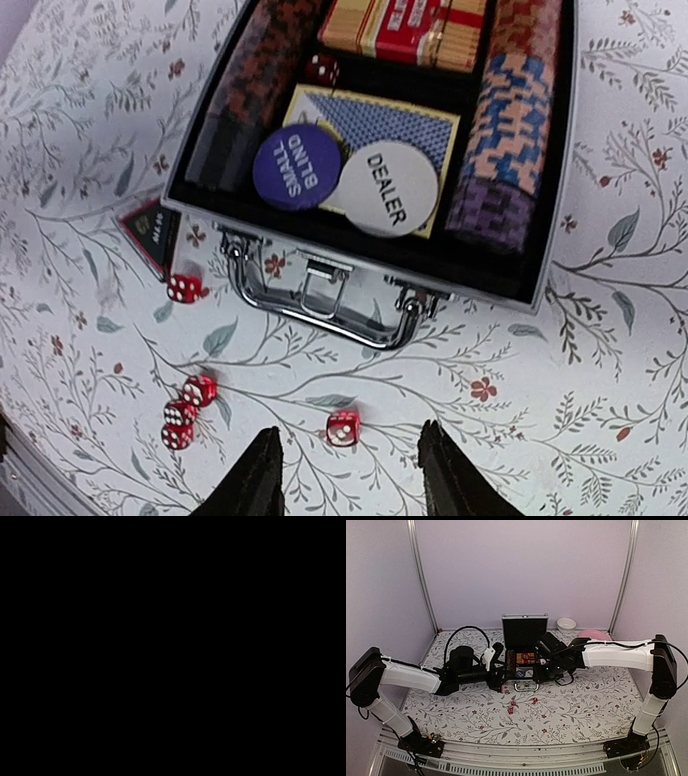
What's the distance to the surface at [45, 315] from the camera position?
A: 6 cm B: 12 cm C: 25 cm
C: 25 cm
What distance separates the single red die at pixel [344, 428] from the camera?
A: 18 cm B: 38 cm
A: 18 cm
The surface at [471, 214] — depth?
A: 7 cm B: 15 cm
B: 15 cm
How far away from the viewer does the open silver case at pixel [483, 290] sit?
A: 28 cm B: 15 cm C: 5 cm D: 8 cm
B: 15 cm
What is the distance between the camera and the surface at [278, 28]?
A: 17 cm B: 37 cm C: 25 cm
A: 17 cm
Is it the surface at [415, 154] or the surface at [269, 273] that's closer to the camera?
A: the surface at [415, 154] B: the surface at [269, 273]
A: the surface at [415, 154]
